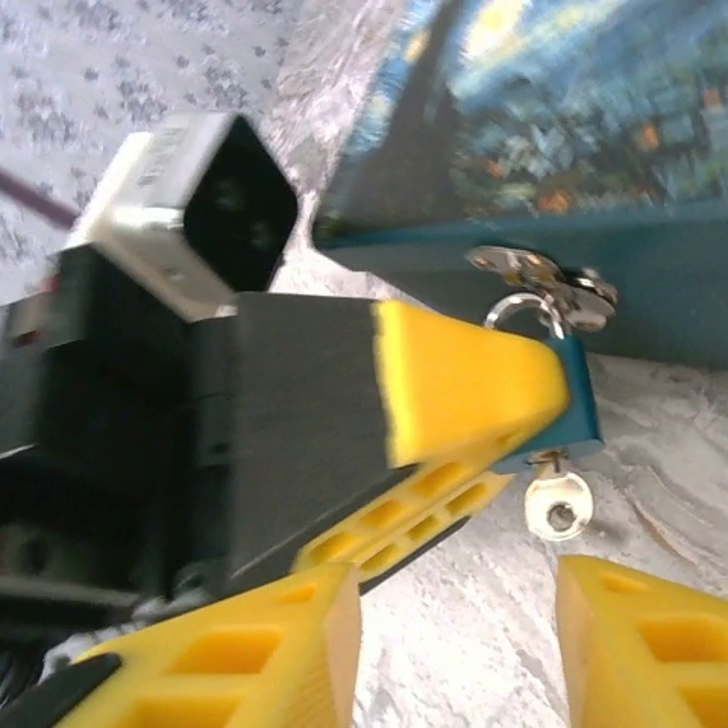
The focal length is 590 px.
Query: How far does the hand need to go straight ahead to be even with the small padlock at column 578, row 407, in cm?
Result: 3.4
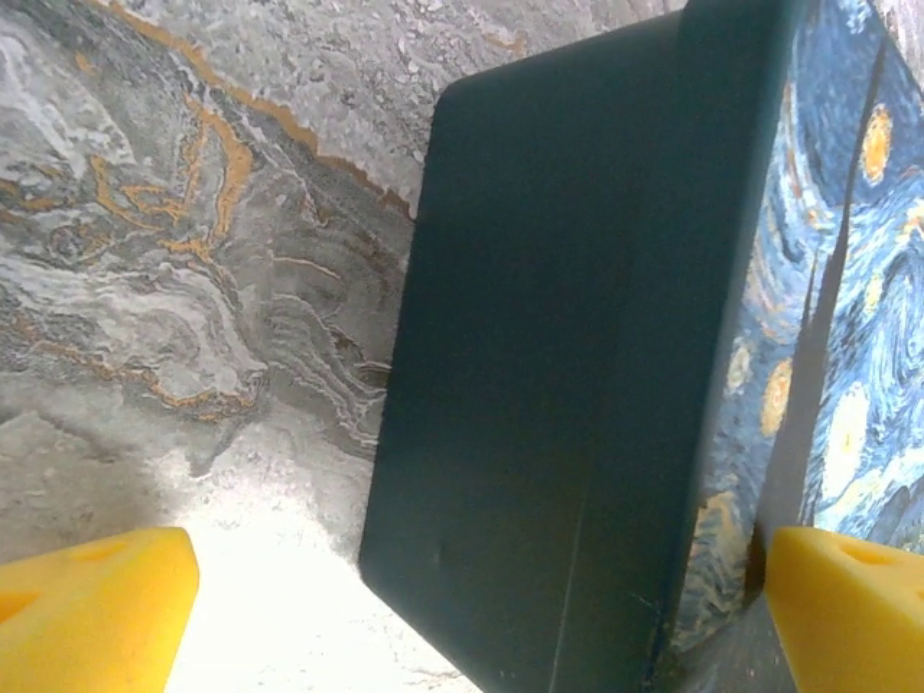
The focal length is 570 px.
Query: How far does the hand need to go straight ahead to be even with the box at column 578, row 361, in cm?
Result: 0.8
